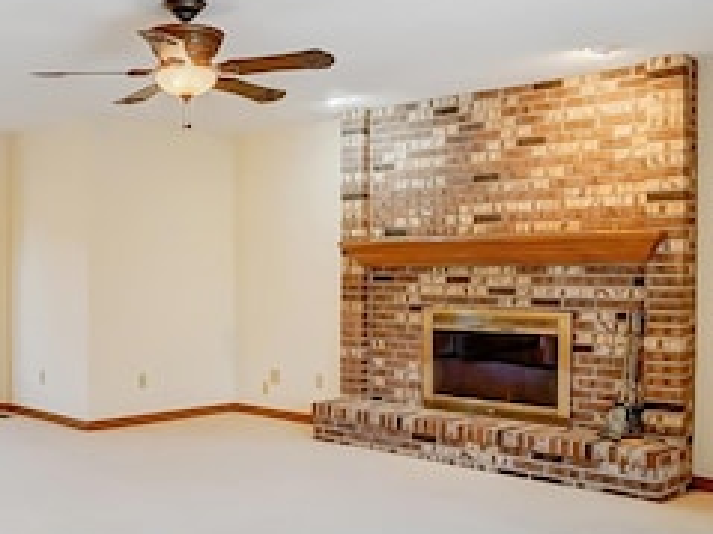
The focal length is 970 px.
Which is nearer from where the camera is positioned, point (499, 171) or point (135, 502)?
point (135, 502)

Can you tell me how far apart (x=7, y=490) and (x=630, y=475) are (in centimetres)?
328

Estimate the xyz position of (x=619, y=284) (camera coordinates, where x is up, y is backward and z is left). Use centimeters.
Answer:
(-11, -572, -146)

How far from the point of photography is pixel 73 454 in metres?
5.99

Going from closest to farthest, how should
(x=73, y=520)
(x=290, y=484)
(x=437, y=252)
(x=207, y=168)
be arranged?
(x=73, y=520) → (x=290, y=484) → (x=437, y=252) → (x=207, y=168)

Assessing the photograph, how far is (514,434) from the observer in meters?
5.67

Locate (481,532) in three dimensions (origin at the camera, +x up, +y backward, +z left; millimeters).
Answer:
(-1203, -4435, -550)

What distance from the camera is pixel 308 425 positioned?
23.7 feet

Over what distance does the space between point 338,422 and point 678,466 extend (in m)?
2.19

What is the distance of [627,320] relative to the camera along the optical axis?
18.7ft

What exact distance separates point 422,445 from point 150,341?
7.94 feet

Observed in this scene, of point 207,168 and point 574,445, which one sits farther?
point 207,168

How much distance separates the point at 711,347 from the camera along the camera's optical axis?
5.48 m

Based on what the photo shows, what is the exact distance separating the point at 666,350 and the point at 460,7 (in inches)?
91.9

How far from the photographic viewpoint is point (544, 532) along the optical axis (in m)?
4.47

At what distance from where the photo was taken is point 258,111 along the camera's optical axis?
6736 mm

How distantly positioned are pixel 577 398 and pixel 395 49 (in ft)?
7.64

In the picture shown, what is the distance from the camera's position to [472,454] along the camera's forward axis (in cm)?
583

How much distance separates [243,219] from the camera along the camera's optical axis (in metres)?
7.86

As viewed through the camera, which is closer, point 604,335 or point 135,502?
point 135,502

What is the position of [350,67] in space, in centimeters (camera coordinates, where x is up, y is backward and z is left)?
(110, -543, 5)

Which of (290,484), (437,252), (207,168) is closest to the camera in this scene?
(290,484)

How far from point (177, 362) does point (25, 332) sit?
1279 mm
